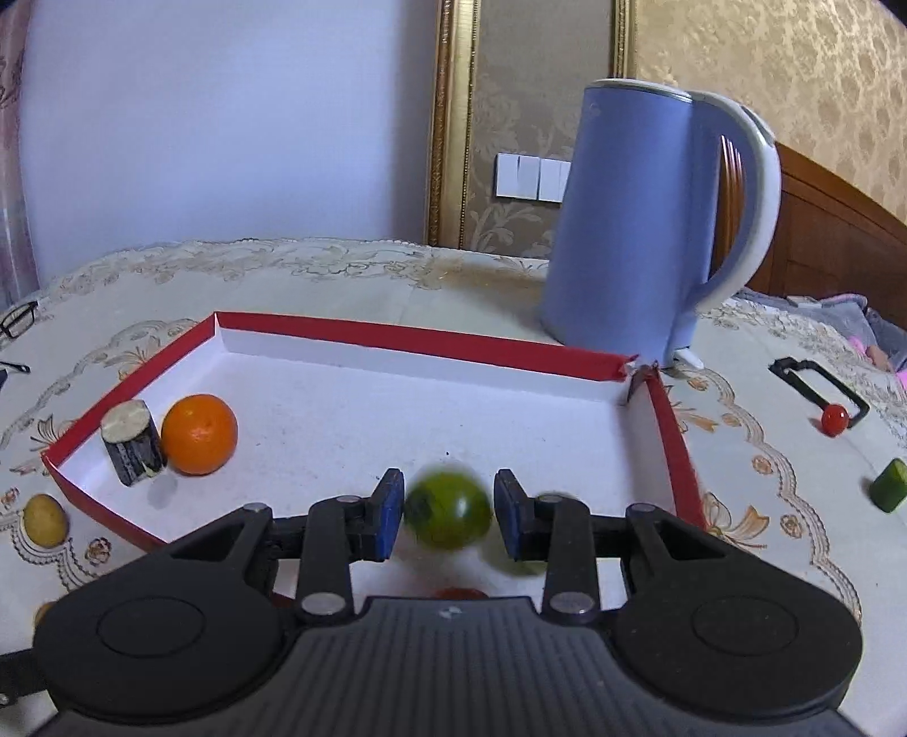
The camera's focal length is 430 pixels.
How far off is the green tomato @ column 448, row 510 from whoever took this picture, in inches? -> 5.3 in
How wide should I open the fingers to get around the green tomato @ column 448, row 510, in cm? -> 2.8 cm
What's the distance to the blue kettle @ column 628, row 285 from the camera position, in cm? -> 29.7 cm
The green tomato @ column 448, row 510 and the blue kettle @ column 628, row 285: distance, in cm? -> 24.0 cm
